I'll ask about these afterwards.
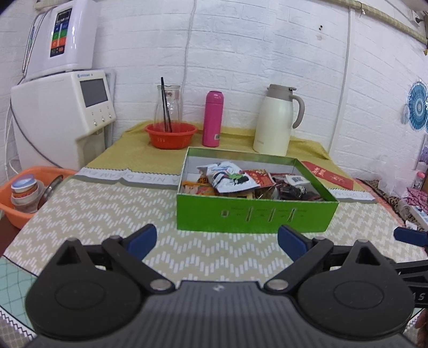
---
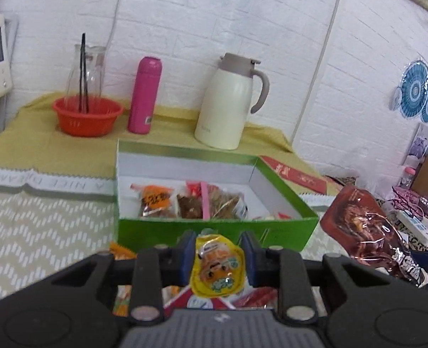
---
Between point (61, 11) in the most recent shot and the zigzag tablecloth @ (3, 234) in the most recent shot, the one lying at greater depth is point (61, 11) in the most recent shot.
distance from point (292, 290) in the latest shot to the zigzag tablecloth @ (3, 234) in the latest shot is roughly 344 millimeters
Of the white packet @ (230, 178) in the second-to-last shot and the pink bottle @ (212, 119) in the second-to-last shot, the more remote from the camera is the pink bottle.
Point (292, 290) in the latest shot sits 69 millimeters from the camera.
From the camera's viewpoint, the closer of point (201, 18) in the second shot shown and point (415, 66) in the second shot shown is point (201, 18) in the second shot shown.
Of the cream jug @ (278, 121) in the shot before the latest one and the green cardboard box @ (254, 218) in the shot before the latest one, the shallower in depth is the green cardboard box.
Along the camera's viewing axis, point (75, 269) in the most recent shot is 81 millimeters out.
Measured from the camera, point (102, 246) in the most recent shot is 300 millimeters away.
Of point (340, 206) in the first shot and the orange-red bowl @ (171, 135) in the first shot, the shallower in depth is point (340, 206) in the first shot.
